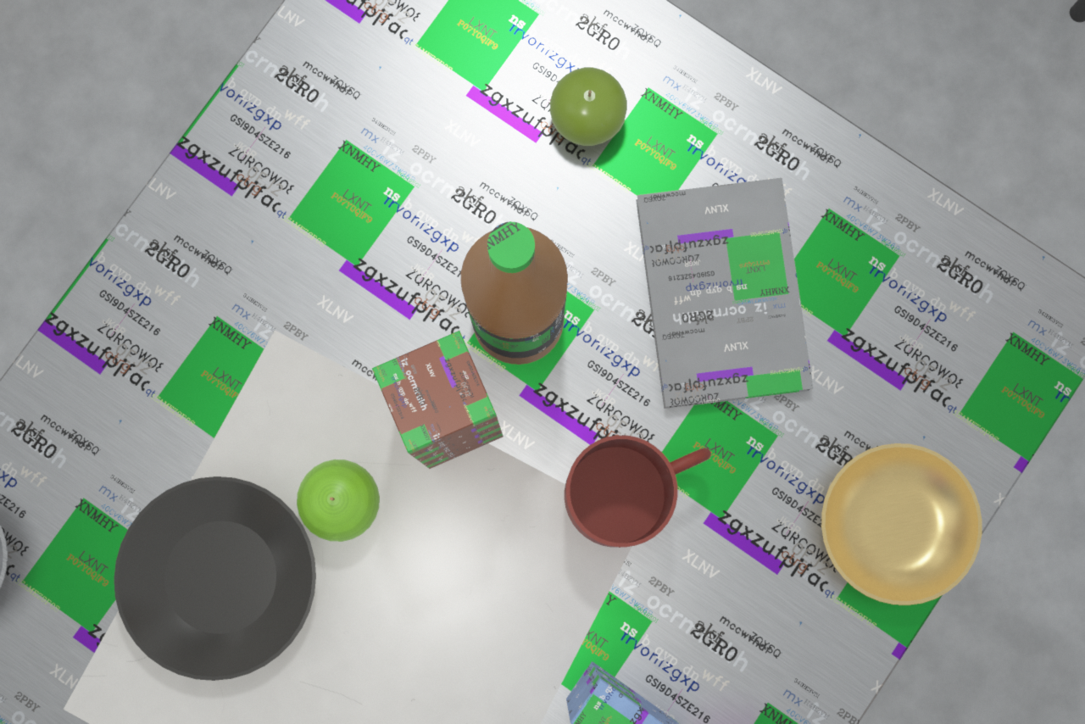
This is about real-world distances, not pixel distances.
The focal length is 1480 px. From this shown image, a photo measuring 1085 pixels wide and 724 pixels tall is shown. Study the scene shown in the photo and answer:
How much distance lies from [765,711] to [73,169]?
133.4cm

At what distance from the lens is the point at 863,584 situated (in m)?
1.182

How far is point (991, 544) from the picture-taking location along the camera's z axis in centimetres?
201.0

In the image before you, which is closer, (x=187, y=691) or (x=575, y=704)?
(x=575, y=704)

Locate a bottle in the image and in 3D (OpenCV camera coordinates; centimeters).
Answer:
(515, 292), at (-1.8, -4.7, 100.0)

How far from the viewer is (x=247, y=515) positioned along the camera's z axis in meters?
1.202

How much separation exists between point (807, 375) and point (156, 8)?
1283 millimetres

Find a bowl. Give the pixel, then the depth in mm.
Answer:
(901, 524), 1207 mm

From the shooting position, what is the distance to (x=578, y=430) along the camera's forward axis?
4.003 feet

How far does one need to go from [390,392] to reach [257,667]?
0.965 ft

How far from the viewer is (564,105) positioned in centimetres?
120.1

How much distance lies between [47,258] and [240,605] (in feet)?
3.366

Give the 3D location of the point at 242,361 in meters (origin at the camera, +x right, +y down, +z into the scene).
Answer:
(-0.248, 0.000, 1.227)

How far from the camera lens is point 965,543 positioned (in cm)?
118.9

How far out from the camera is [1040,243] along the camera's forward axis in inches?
81.20

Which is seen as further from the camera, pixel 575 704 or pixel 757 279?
pixel 757 279

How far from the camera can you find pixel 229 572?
120.1cm

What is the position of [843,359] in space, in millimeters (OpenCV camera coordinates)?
(250, -2, 1228)
